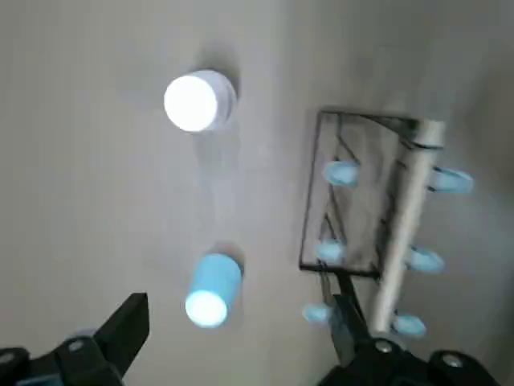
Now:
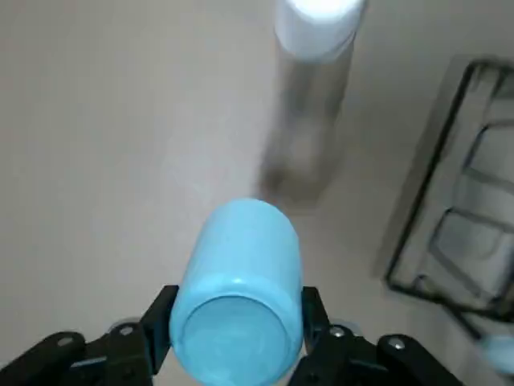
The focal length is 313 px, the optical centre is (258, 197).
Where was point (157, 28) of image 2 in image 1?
[97, 123]
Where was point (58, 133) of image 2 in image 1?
[51, 209]
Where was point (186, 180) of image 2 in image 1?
[150, 222]
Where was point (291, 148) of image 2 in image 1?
[216, 186]
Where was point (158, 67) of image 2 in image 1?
[106, 149]
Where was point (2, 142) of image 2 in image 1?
[15, 223]
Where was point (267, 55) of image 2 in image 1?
hidden
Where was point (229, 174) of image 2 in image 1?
[178, 212]
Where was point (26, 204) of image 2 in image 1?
[45, 261]
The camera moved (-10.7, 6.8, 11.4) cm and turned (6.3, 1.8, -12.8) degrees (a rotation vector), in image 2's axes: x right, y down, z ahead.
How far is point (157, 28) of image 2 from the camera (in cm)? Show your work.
Same point in image 1: (97, 123)
Lens distortion: small
Without the rotation = (97, 123) rotated by (-6.3, -1.8, 12.8) degrees = (105, 123)
Disparity in y = 123 - 28 = 95 px
Pixels from centre = 123 - 197 = -74 px
Depth = (focal length · move down - pixels from centre · move ahead) / disparity = (313 · 6.8 - (-74) · 11.4) / 95 = (2128.4 - (-843.6)) / 95 = 2972 / 95 = 31.3 cm
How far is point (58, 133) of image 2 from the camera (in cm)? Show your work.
Same point in image 1: (51, 209)
Lens distortion: small
Without the rotation = (51, 209) rotated by (-6.3, -1.8, 12.8) degrees = (35, 195)
Disparity in y = 195 - 133 = 62 px
Pixels from centre = 195 - 197 = -2 px
Depth = (focal length · move down - pixels from centre · move ahead) / disparity = (313 · 6.8 - (-2) · 11.4) / 62 = (2128.4 - (-22.8)) / 62 = 2151.2 / 62 = 34.7 cm
